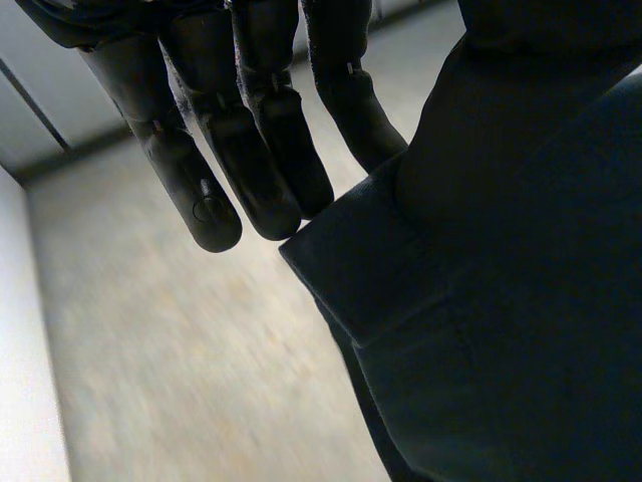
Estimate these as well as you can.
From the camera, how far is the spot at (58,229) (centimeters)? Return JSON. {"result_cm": 103.6}
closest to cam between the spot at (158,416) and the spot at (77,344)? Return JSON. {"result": "spot at (158,416)"}
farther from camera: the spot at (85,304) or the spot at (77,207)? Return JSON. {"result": "spot at (77,207)"}
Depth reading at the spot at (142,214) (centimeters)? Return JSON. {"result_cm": 103.8}
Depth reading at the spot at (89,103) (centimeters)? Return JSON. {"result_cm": 115.9}
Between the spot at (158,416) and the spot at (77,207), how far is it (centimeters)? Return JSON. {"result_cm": 67.3}
